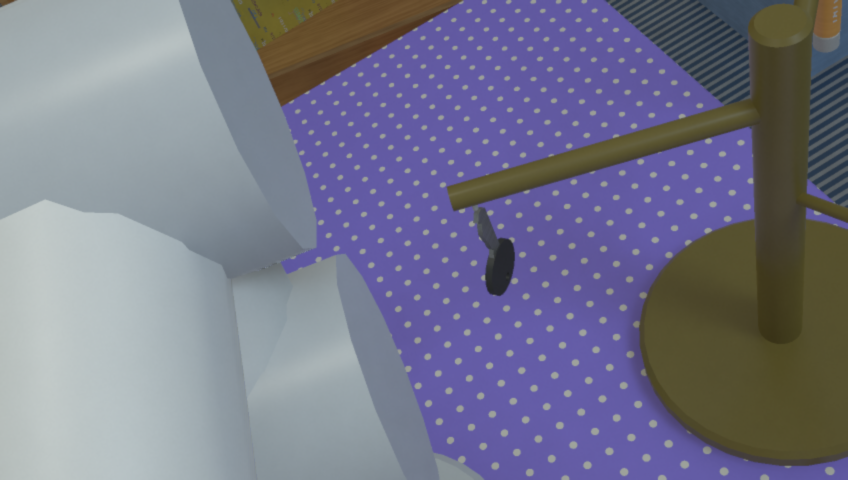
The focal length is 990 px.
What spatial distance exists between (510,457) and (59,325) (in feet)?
1.081

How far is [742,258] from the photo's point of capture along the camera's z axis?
0.538m

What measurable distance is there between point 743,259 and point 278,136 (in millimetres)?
315

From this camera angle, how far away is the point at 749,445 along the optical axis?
0.478m

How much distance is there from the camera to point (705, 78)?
176.6 centimetres

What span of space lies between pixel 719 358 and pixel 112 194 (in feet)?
1.158

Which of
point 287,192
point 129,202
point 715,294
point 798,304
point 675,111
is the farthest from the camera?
point 675,111

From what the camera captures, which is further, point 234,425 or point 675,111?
point 675,111

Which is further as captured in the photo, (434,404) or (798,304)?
(434,404)

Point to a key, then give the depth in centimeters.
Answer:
(497, 255), 42.2 centimeters

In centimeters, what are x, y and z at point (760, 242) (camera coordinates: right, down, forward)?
(15.0, 0.1, 44.2)

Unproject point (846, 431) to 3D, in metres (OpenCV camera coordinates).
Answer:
(0.200, 0.091, 0.469)

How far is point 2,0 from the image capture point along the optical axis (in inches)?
56.09

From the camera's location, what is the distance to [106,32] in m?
0.250

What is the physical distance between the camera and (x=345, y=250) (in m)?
0.639

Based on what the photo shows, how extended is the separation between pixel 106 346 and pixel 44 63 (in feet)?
0.243

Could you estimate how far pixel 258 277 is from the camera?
30.3 cm

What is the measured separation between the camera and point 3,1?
1426 millimetres
